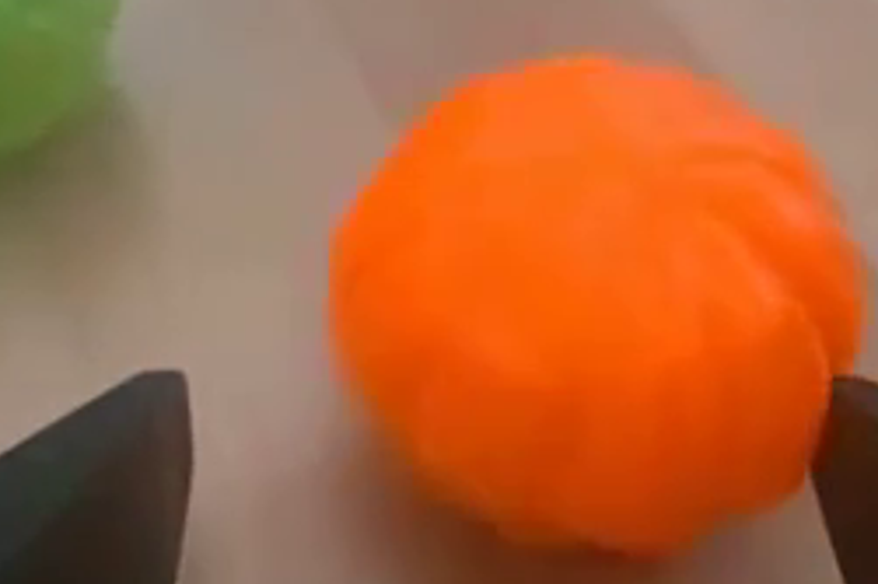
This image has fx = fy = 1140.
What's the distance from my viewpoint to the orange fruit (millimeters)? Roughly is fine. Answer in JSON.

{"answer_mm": 98}

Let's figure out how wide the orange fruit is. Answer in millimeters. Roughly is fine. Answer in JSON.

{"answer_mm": 48}

